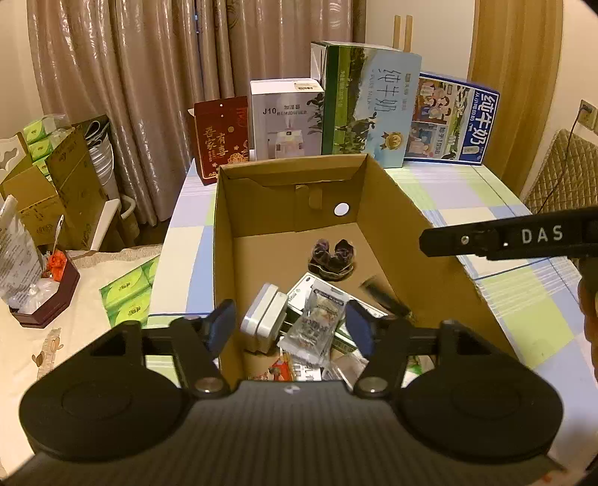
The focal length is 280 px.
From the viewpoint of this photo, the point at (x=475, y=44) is 0.503 m away.
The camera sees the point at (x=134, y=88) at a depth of 1.111 m.
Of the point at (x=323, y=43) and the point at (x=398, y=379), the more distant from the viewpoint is the point at (x=323, y=43).
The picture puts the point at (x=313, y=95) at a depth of 0.472 m.
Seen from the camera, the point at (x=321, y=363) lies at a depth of 0.248 m.
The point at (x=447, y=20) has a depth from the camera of 0.562 m.
